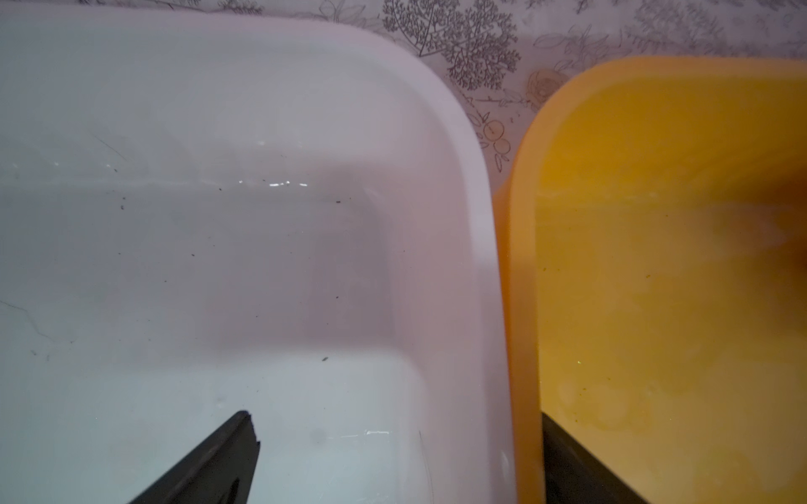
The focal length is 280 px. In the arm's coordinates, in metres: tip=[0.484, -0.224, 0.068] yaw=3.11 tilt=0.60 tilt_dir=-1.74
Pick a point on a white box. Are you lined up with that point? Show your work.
White box: at (459, 175)
Spot straight below the gripper: (383, 379)
Offset right in the picture: about 0.019 m
Offset up in the picture: about 0.074 m
Picture right, in the arm's axes = (cos(yaw), sin(yaw)) = (cos(3.11), sin(3.11)) = (-1.000, 0.032)
Picture up, in the arm's axes = (-sin(yaw), cos(yaw)) = (-0.032, -1.000)
Move = offset right * picture right + offset up * picture up = 0.019 * (-1.000, 0.032) + 0.074 * (-0.032, -1.000) = (-0.021, -0.073) m
Goal = tip + move = (0.484, -0.224) + (-0.021, -0.073) = (0.463, -0.297) m
Distance to move = sqrt((-0.021)^2 + (-0.073)^2) = 0.076 m
Lined up (within 0.02 m)? 0.076 >= 0.02, so no
